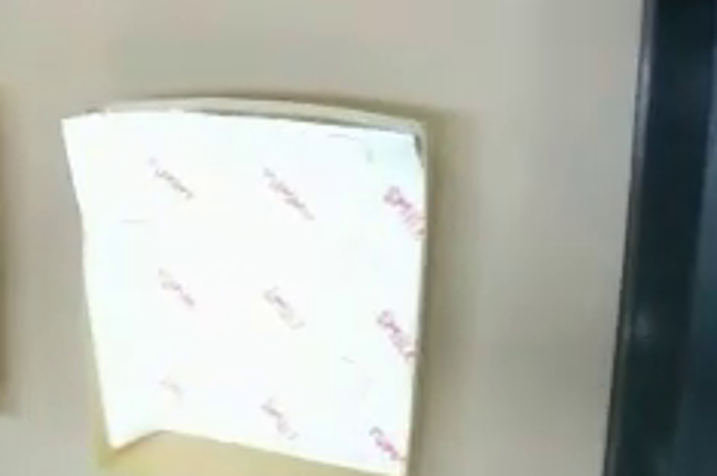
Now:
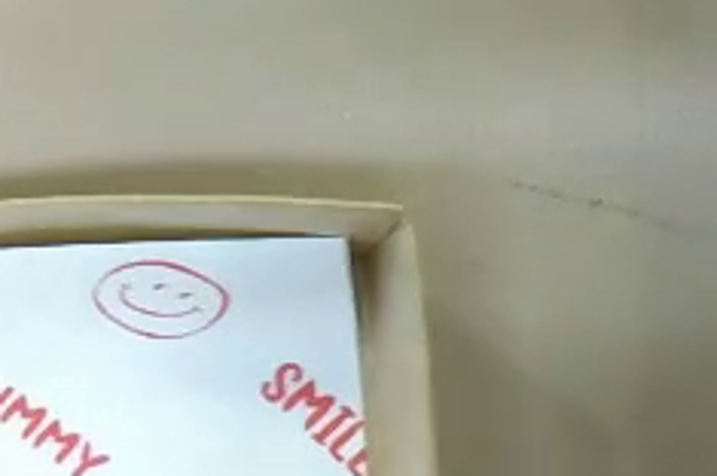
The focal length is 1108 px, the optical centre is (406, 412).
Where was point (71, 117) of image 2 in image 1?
[324, 74]
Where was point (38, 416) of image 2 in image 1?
[290, 194]
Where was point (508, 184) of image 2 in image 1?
[490, 126]
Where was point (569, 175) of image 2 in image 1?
[514, 125]
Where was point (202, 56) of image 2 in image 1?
[379, 58]
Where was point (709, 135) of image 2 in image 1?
[573, 116]
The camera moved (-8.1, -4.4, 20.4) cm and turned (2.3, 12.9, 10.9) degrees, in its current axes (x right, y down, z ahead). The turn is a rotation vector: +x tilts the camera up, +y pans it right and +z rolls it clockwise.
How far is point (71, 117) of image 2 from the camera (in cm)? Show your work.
In image 1: (324, 74)
Lens distortion: too large to triangulate
Depth by eye ≈ 14.6 cm
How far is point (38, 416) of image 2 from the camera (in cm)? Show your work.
In image 1: (290, 194)
Lens distortion: too large to triangulate
Depth by eye ≈ 15.2 cm
